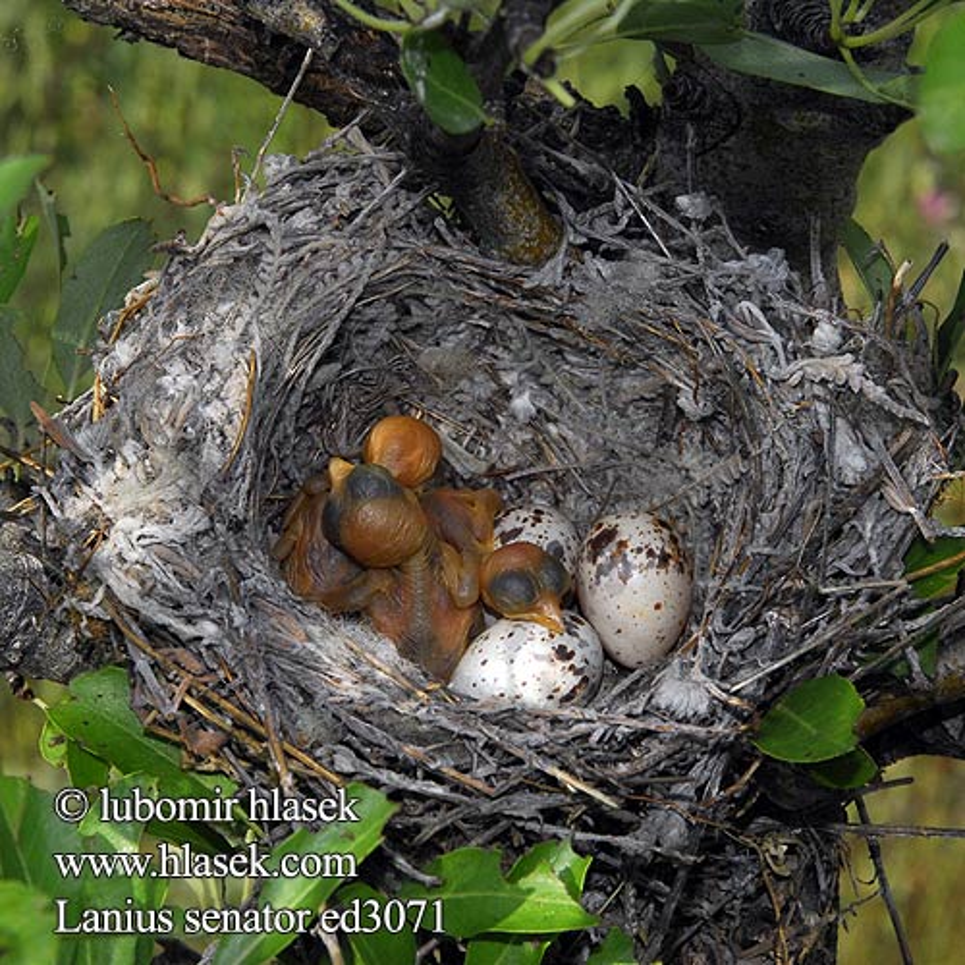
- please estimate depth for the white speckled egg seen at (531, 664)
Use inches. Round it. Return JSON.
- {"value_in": 13}
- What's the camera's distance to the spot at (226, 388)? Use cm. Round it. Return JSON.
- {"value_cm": 32}
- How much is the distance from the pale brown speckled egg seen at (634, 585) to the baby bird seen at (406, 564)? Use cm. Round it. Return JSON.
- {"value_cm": 4}
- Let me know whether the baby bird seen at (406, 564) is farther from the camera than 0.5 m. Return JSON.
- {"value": false}
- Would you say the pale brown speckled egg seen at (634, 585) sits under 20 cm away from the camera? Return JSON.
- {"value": false}
